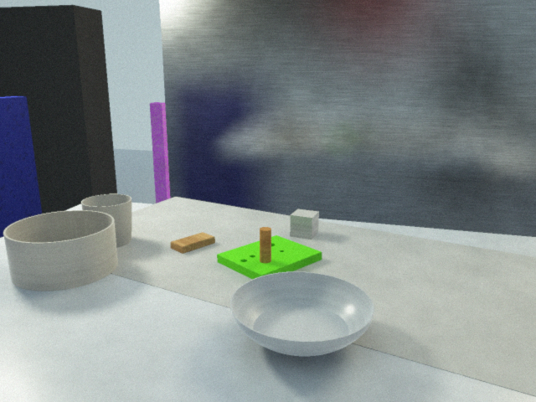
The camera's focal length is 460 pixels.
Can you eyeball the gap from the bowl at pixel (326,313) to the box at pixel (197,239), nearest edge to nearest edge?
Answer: 6.8 inches
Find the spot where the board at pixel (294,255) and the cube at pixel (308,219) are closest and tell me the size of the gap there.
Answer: 1.2 inches
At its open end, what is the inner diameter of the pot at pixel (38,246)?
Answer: 4.4 inches
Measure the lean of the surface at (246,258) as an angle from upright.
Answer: 88°
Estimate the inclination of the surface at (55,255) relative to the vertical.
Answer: 0°
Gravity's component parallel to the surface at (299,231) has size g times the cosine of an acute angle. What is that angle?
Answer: 0°
